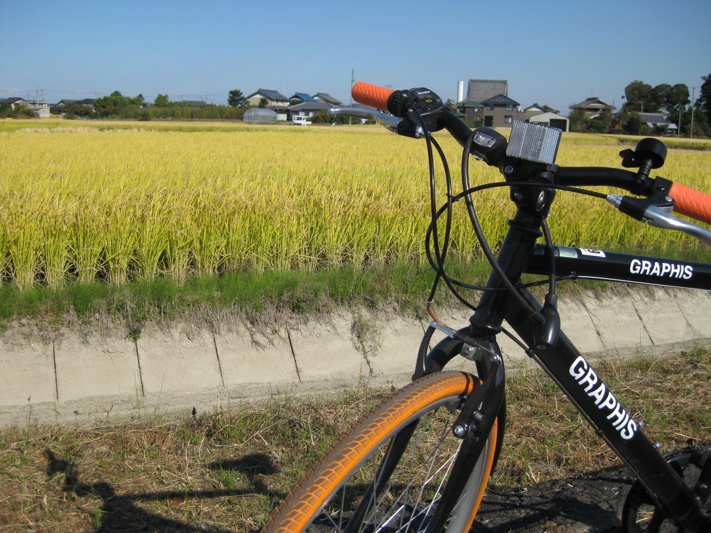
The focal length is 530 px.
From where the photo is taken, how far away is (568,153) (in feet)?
57.4

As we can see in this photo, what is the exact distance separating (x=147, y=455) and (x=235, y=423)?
436 millimetres

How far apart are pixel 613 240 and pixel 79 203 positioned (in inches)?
207

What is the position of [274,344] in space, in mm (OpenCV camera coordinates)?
(-534, 513, 3484)

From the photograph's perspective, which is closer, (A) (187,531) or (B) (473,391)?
(B) (473,391)

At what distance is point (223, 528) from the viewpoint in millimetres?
2025

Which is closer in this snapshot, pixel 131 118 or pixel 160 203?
pixel 160 203

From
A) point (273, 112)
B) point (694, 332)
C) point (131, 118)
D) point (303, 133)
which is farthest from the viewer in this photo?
point (273, 112)

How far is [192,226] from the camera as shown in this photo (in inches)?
163

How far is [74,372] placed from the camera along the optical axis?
3047mm

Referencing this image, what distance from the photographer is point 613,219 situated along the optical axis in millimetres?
5711

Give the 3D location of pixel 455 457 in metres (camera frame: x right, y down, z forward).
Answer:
(0.27, 0.52, 1.44)

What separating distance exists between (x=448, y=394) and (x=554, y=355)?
13.4 inches

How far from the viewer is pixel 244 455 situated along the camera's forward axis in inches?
97.8

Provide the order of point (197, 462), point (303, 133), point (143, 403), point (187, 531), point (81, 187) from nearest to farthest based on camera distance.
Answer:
point (187, 531)
point (197, 462)
point (143, 403)
point (81, 187)
point (303, 133)

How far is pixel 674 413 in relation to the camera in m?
3.00

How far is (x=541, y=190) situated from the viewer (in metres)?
1.26

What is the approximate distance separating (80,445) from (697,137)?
6444cm

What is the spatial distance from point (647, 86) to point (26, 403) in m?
93.8

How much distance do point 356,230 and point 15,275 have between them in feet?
8.61

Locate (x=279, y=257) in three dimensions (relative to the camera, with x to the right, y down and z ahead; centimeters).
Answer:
(-63, -8, 436)

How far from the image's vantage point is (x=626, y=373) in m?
3.47

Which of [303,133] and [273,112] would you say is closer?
[303,133]
